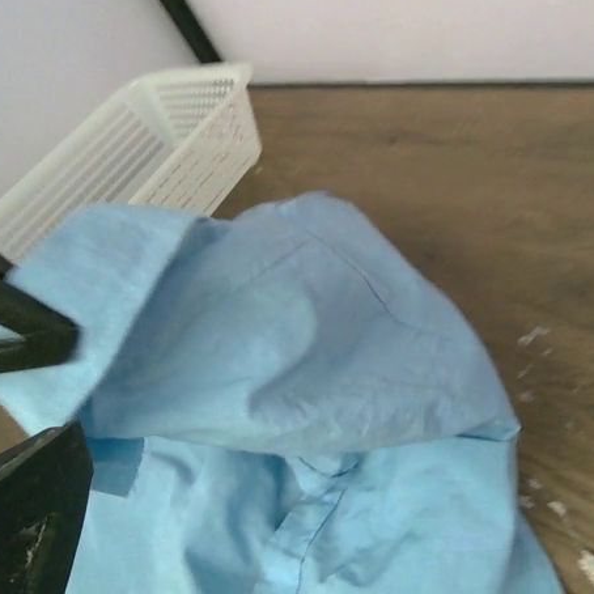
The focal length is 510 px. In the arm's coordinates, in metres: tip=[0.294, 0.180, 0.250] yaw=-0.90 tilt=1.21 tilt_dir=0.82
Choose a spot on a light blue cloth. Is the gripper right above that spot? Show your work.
Light blue cloth: pixel (293, 360)
Spot straight below the gripper: below the picture
Error right in the picture ≈ -0.062 m
Error up in the picture ≈ 0.085 m
Picture right, in the arm's axes = (cos(yaw), sin(yaw)) = (cos(-0.90), sin(-0.90)) = (0.622, -0.783)
Picture up, in the arm's axes = (-sin(yaw), cos(yaw)) = (0.783, 0.622)
Move = error right × picture right + error up × picture up = -0.062 × (0.622, -0.783) + 0.085 × (0.783, 0.622) = (0.028, 0.101) m
Target = tip + move = (0.294, 0.180) + (0.028, 0.101) = (0.322, 0.281) m
Distance to move = √(0.028² + 0.101²) = 0.105 m
Lined up (within 0.02 m)? 0.105 ≥ 0.02, so no
